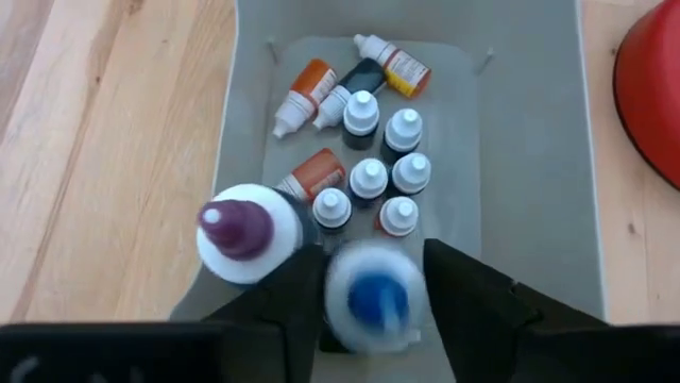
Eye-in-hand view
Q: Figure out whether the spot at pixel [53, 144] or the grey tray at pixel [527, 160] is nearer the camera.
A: The grey tray at pixel [527, 160] is closer to the camera.
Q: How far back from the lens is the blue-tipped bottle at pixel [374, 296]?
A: 0.091 m from the camera.
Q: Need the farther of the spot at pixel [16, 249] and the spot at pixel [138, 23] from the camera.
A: The spot at pixel [138, 23] is the farther one.
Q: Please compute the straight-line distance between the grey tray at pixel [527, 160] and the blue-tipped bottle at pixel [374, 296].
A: Straight line: 0.107 m.
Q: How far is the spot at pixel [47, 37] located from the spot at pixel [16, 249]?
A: Straight line: 0.132 m.
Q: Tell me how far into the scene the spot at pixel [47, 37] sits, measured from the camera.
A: Its depth is about 0.215 m.
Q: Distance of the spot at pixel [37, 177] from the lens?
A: 0.195 m from the camera.
